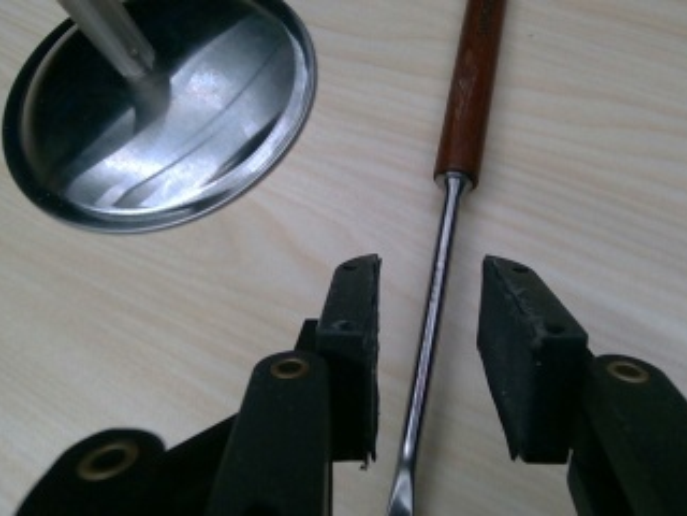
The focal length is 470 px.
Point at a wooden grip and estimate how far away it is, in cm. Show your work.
Position in the image: (464, 127)
Edge pixels: (452, 86), (490, 93)
Apparent span = sqrt((490 - 452)**2 + (93 - 86)**2) = 39 px
Real span ~ 1.5 cm
Depth = focal length * real span / apparent span = 470 * 1.5 / 39 = 18.1 cm
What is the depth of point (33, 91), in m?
0.217
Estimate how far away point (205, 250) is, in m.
0.188
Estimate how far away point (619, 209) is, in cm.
17.9
